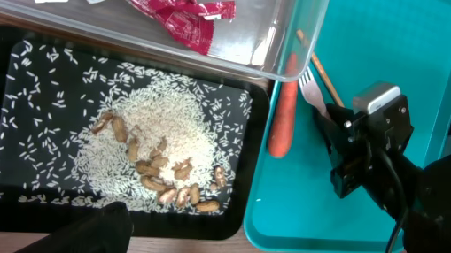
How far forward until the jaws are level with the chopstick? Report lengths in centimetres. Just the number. 29.0
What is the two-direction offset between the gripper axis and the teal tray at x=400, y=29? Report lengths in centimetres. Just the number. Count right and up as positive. (19.0, 0.3)
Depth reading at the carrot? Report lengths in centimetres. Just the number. 35.1
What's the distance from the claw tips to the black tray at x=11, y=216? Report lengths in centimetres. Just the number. 33.4
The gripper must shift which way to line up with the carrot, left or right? right
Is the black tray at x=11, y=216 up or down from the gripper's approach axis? down
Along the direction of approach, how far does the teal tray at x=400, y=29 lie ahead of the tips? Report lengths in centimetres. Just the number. 35.5
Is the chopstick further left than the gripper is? Nope.
